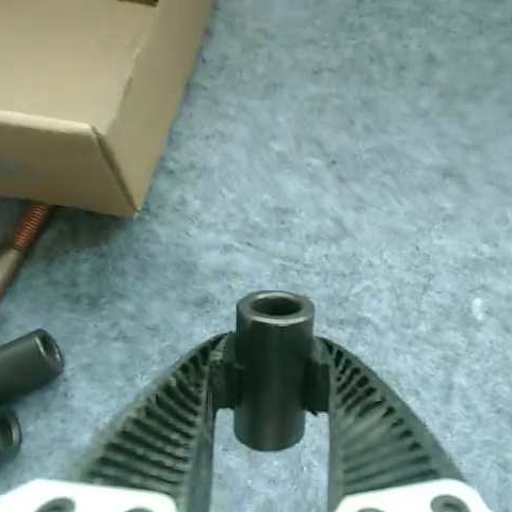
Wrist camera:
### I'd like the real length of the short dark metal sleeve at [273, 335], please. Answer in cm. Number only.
3.8

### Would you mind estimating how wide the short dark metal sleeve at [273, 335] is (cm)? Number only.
1.6

